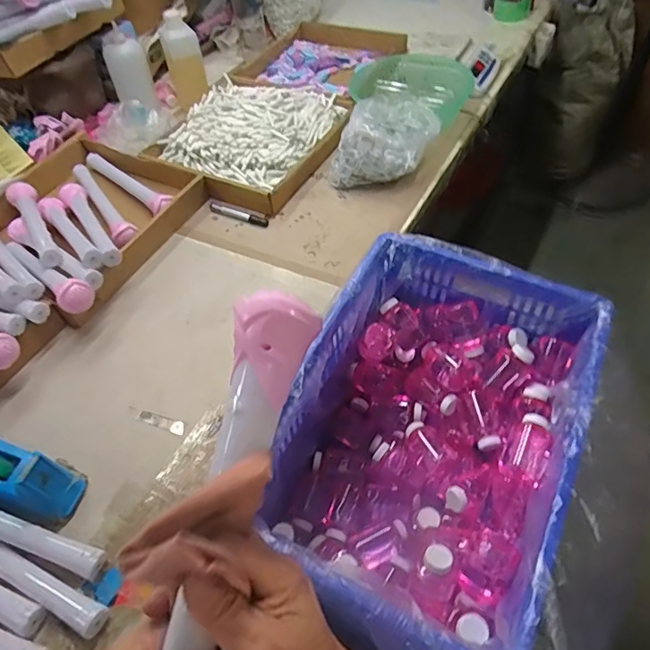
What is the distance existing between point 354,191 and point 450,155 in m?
0.239

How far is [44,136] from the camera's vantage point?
1179 mm

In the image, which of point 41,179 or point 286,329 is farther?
point 41,179

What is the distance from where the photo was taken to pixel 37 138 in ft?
3.887

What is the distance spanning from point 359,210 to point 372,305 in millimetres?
298

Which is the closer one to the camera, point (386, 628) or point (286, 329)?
point (286, 329)

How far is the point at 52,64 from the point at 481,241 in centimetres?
146.7

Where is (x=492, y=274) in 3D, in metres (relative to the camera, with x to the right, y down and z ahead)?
(0.249, -0.075, 0.748)

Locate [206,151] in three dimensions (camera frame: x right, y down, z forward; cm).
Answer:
(-26.4, -38.5, 111.9)

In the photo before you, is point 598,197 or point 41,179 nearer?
point 41,179

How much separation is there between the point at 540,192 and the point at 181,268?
174.2 cm

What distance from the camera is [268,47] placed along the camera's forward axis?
1462mm

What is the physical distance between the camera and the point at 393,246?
2.615 feet

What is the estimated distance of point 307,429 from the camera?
2.520ft

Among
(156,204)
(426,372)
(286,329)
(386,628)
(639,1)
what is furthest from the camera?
(639,1)

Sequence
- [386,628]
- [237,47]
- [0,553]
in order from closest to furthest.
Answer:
[386,628] → [0,553] → [237,47]

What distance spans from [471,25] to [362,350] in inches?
50.28

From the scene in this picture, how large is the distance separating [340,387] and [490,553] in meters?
0.334

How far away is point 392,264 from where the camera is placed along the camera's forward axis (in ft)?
2.615

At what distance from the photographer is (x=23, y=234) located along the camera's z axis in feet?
3.293

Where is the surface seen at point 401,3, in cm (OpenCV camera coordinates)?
(27.6, -116.1, 181.8)

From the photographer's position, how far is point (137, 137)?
1260 millimetres

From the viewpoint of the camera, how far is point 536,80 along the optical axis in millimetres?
1918
